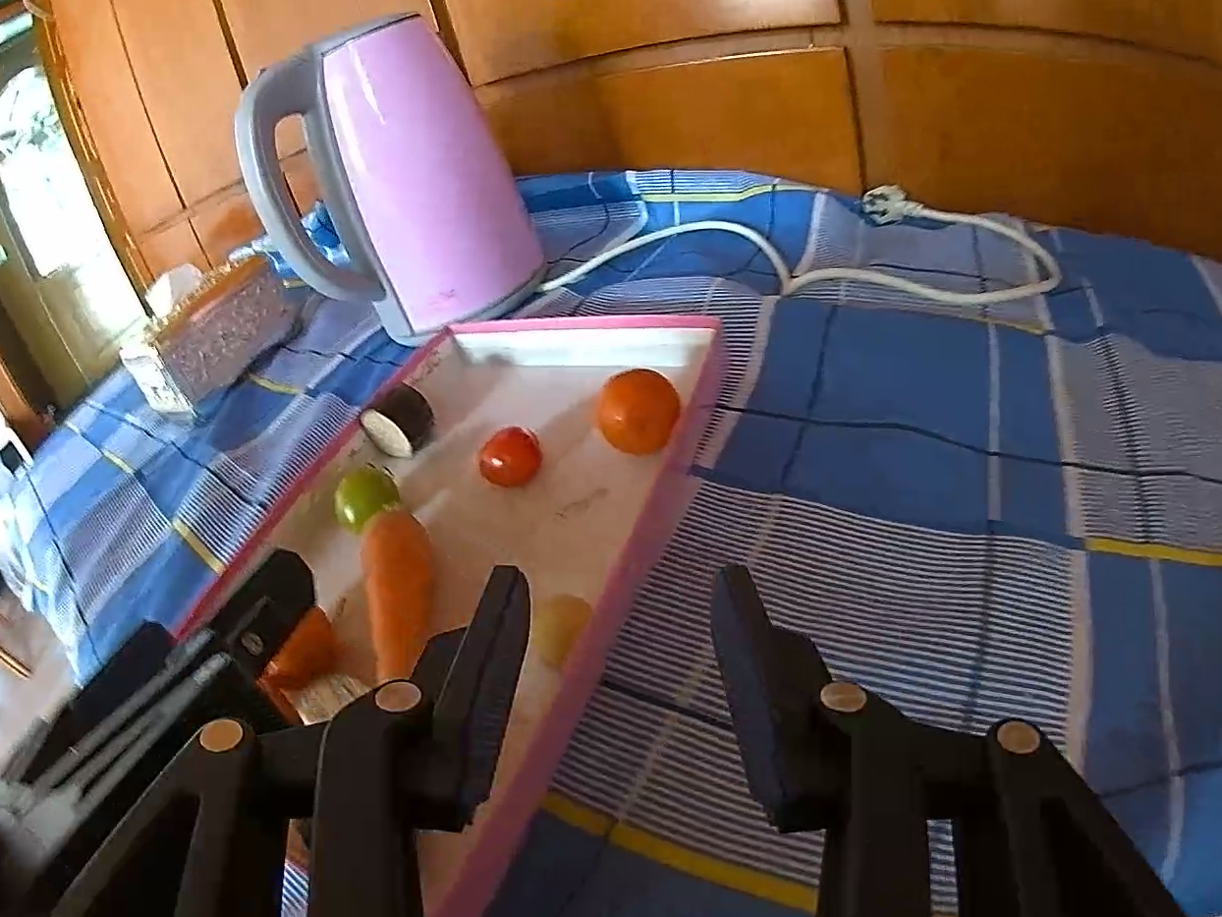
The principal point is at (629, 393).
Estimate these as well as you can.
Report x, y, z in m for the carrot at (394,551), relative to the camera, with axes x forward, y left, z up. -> (0.234, 0.093, -0.055)
